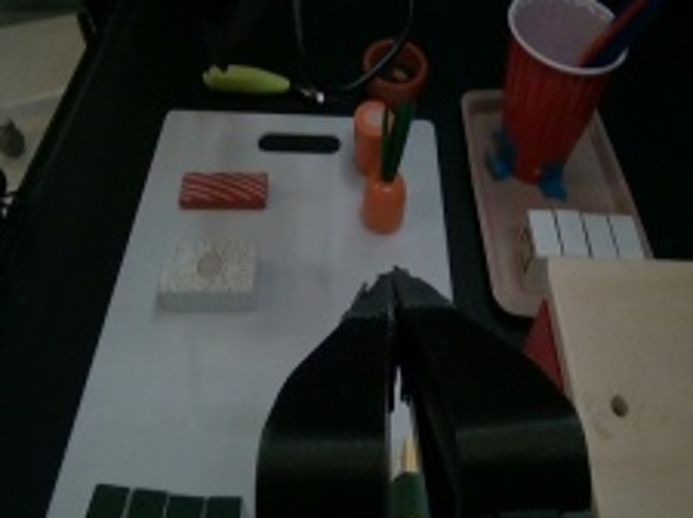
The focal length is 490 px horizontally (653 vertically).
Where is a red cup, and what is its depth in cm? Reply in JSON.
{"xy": [549, 103], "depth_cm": 40.7}
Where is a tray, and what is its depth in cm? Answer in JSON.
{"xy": [595, 180], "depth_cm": 48.5}
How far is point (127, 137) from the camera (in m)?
0.479
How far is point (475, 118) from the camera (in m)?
0.523
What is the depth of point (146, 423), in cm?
32.9
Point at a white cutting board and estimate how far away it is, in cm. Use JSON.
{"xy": [170, 399], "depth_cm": 34.0}
